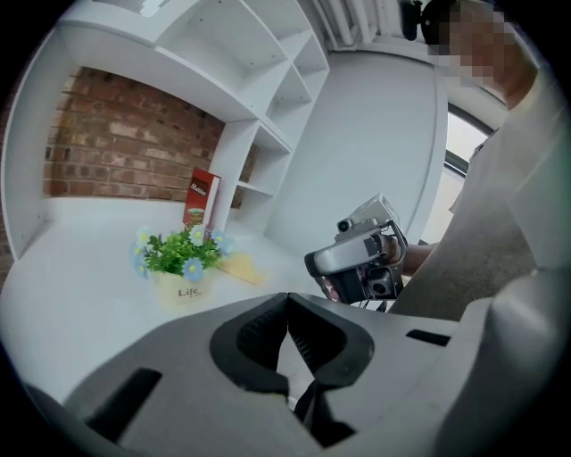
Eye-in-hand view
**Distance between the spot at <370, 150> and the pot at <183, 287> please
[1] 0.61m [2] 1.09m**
2

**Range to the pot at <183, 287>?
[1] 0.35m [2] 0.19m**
2

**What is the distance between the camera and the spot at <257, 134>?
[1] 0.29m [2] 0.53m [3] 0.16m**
2

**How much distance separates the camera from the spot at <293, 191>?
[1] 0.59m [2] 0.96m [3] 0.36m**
2

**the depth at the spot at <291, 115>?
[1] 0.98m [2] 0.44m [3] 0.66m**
3

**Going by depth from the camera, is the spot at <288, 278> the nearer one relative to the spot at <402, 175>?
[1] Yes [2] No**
1

